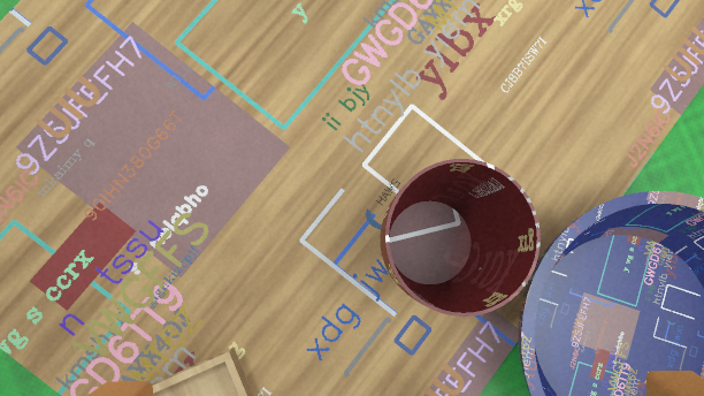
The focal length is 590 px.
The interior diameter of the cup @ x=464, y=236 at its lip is 0.046m.
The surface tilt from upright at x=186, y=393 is 90 degrees.
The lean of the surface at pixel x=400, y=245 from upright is 90 degrees.
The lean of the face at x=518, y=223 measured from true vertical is 1 degree.
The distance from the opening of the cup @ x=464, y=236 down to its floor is 0.066m.
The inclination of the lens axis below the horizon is 84 degrees.
